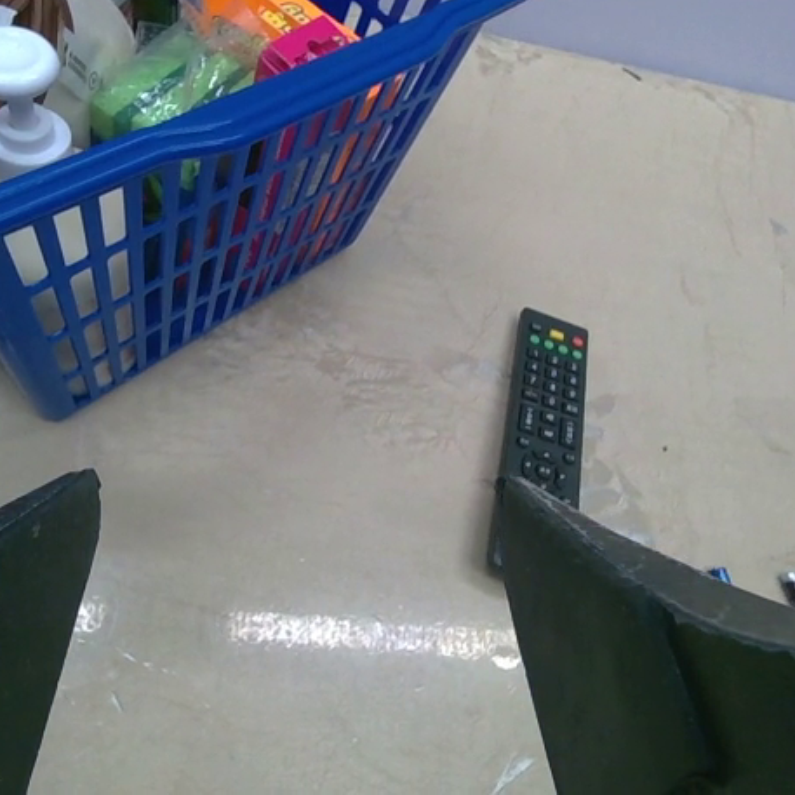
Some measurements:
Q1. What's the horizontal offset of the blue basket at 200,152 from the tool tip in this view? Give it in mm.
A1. Should be 31 millimeters to the left.

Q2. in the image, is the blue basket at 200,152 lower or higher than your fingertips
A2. In the image, the blue basket at 200,152 appears higher than the fingertips.

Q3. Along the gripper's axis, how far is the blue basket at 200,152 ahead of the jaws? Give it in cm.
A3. Still 10.7 centimeters.

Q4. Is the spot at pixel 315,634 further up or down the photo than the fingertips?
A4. The spot at pixel 315,634 is further down in the photo.

